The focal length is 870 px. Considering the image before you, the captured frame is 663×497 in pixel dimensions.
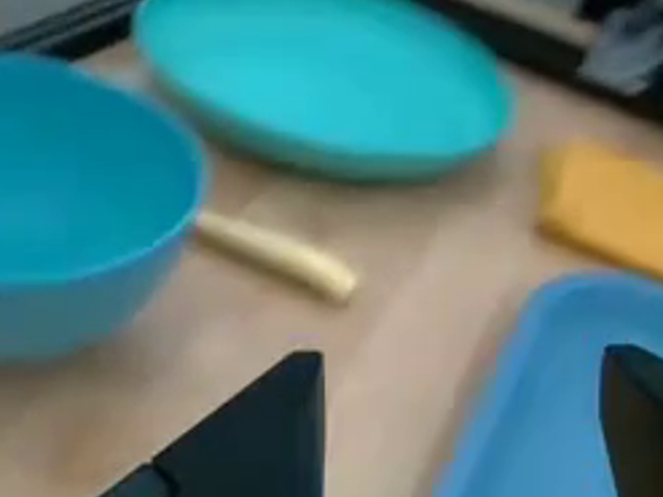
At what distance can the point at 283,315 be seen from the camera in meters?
0.400

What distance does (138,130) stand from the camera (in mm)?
374

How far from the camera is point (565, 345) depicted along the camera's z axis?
42.6 cm

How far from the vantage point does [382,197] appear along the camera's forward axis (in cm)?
49.9

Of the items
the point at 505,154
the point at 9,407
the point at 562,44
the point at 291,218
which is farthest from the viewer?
the point at 562,44

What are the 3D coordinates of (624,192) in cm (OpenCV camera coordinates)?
(18.7, -3.6, 54.5)

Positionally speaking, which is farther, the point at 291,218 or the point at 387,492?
the point at 291,218

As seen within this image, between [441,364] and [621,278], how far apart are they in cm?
11.9

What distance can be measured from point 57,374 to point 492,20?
524mm

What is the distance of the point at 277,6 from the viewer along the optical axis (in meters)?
0.620

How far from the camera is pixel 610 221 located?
51.5 cm

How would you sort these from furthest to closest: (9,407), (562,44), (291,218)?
(562,44), (291,218), (9,407)

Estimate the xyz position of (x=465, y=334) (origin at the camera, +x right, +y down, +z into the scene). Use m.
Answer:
(0.065, 0.041, 0.417)

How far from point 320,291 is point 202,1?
0.263m

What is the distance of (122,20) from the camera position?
57.8cm

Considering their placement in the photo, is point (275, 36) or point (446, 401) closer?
point (446, 401)

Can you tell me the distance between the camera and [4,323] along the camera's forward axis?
11.32 inches

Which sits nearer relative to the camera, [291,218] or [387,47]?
[291,218]

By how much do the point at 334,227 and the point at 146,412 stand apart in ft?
0.545

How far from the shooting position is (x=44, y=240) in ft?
1.266

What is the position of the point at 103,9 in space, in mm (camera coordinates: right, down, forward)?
(-151, -159, 581)

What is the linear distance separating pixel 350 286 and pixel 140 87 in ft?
0.693

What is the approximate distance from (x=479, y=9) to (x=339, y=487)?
530 millimetres
